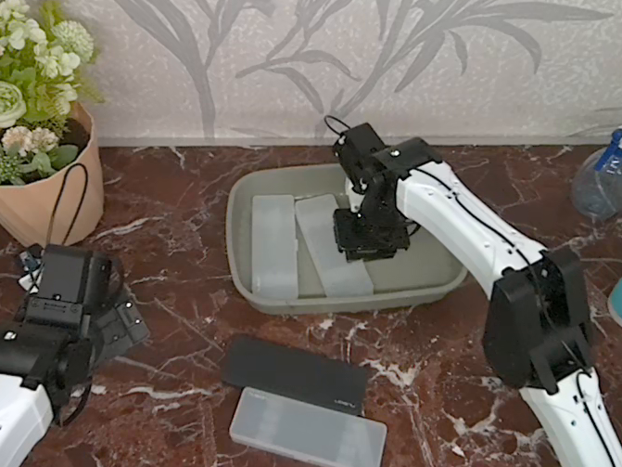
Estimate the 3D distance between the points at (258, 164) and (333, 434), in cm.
50.5
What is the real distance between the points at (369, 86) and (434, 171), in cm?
45.2
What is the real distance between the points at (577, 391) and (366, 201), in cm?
33.7
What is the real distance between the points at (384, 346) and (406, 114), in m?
0.450
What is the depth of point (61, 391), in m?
0.563
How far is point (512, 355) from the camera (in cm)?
65.5
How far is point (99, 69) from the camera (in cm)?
115.3
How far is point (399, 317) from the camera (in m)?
1.014
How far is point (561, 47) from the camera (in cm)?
113.3
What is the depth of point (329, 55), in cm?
113.5
